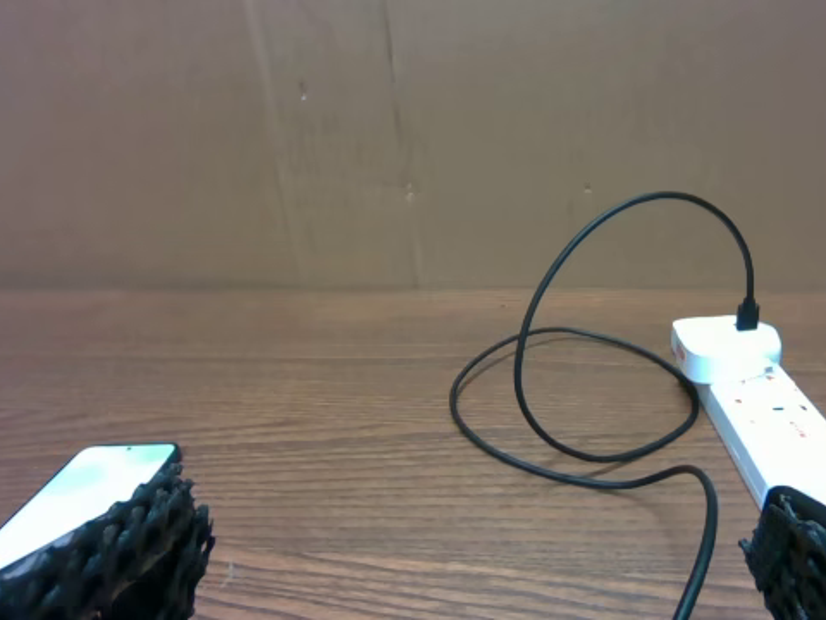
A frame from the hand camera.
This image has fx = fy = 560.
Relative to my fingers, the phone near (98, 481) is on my left.
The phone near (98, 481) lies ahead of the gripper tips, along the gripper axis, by 8.5 inches.
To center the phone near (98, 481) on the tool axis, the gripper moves 10.3 inches left and 7.4 inches down.
